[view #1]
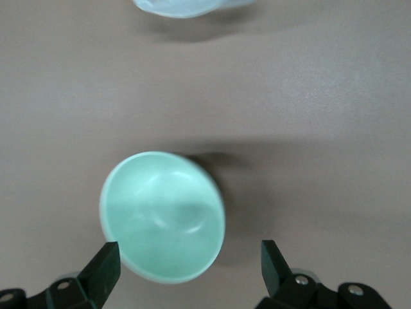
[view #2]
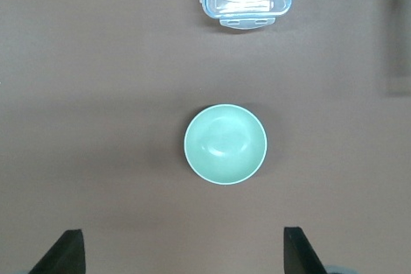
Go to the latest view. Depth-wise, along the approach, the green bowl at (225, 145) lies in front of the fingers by 43.0 centimetres.
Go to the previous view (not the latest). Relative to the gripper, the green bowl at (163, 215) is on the left.
